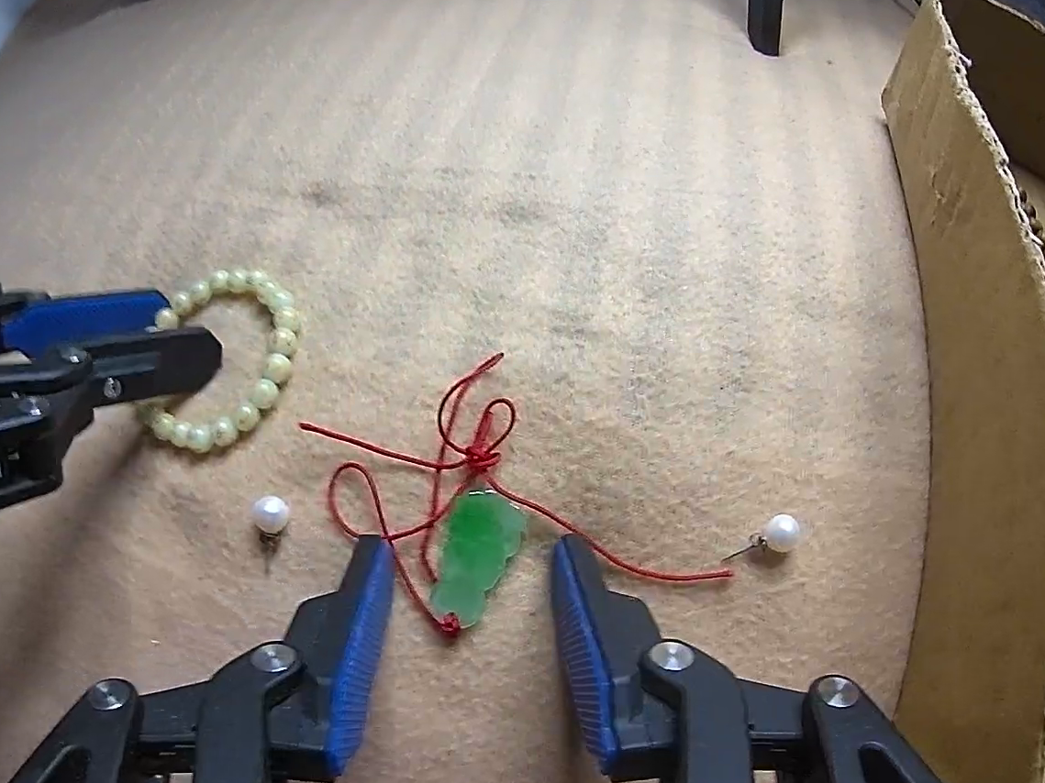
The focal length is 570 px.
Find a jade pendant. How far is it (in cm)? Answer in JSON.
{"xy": [485, 525], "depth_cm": 12.1}
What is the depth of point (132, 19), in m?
0.271
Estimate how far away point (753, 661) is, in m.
0.103
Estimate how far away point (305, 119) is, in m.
0.185
